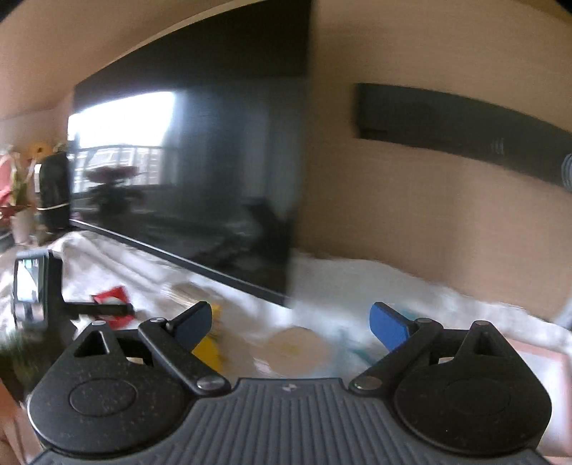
- the point at (353, 28) z distance from camera: 29.8 cm
- the dark television screen @ (200, 172) z-depth: 35.6 cm
- closer to camera (the point at (384, 137) vs the point at (292, 34)): The point at (292, 34)
- Euclidean the point at (292, 34)–the dark television screen @ (200, 172): 22.6 cm
- sensor-to-point at (73, 122) distance: 51.6 cm
- 3D distance between the point at (73, 122) and the point at (454, 245): 94.5 cm
- camera depth of the point at (454, 245): 34.8 cm
- lens-to-point at (455, 218) distance: 33.4 cm
